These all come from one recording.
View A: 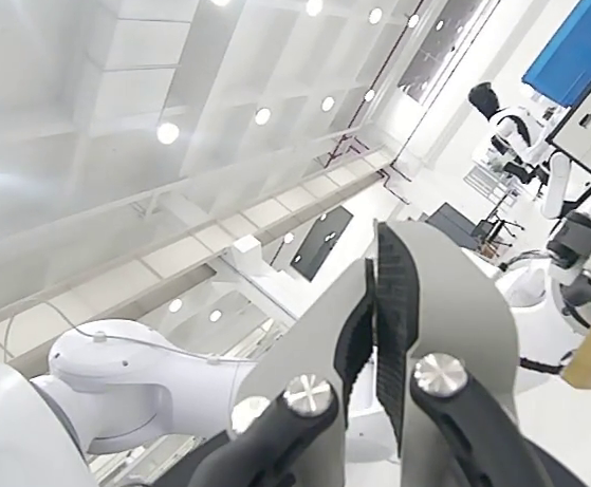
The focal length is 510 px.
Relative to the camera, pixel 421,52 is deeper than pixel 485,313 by 6.0 m.
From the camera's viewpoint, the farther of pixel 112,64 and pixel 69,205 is pixel 69,205.
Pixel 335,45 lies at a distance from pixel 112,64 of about 2.7 m.
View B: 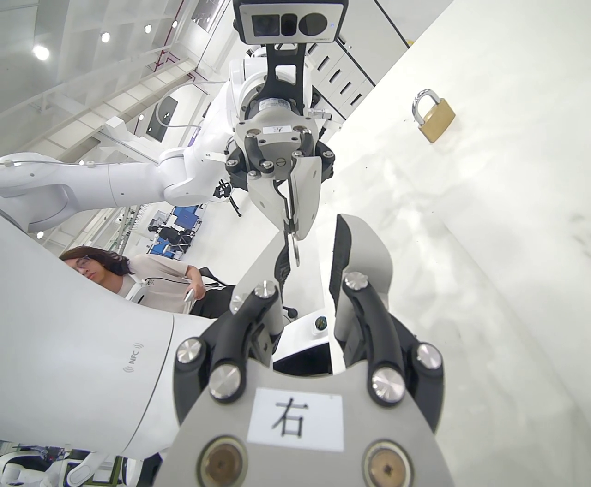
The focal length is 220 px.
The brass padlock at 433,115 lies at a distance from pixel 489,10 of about 0.2 m.
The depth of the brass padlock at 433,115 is 0.3 m.
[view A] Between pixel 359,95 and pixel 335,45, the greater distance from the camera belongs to pixel 359,95.
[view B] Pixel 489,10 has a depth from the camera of 0.3 m.
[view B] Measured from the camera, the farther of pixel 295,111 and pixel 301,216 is pixel 295,111.
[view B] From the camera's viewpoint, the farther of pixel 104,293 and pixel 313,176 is pixel 104,293.
